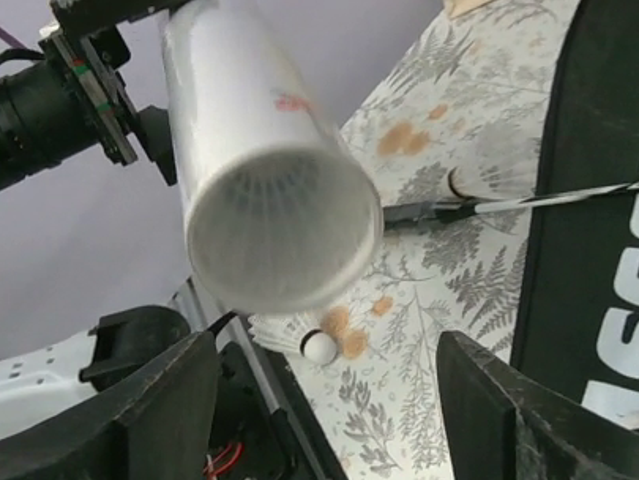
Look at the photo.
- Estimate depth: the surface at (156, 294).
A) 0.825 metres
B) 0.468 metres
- A)
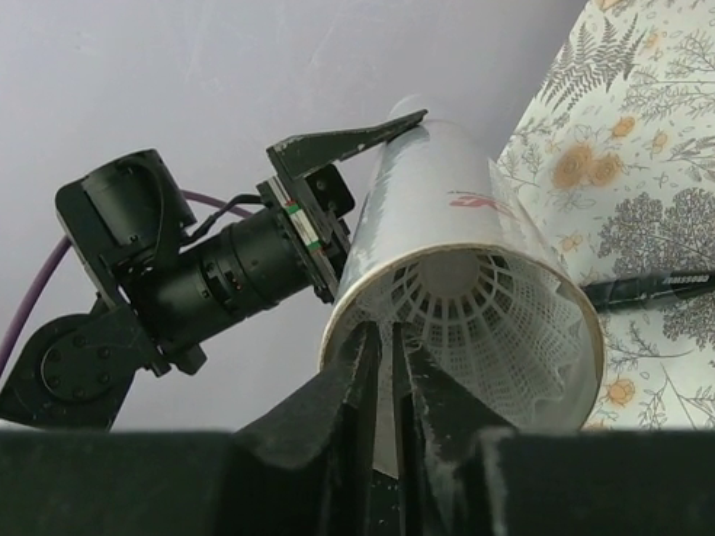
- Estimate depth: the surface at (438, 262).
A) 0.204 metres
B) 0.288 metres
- A)
